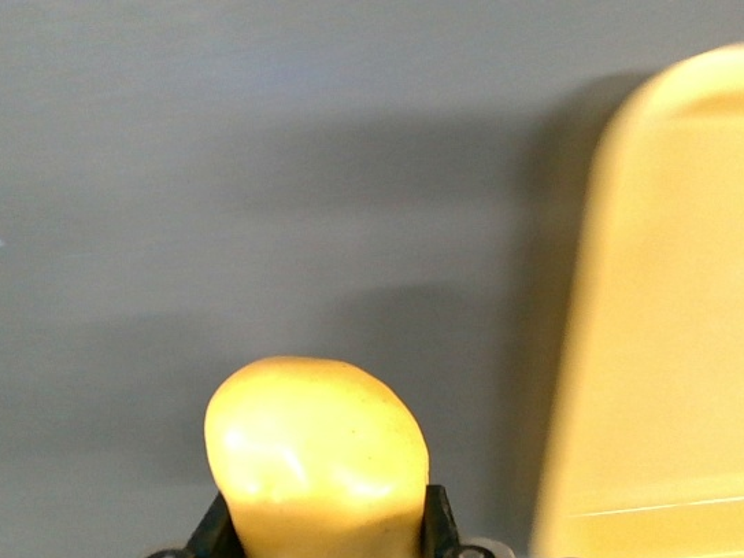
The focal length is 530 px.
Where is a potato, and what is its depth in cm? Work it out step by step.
Location: (318, 458)
Opposite edges: (234, 521), (426, 453)
Apparent size = √((426 - 234)² + (521 - 453)²) = 204 px
Actual size ≈ 5.3 cm
Distance = focal length · actual size / apparent size = 530 · 5.3 / 204 = 13.8 cm
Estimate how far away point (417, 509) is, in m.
0.140
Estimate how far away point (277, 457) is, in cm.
12.8
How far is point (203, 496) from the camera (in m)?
0.276
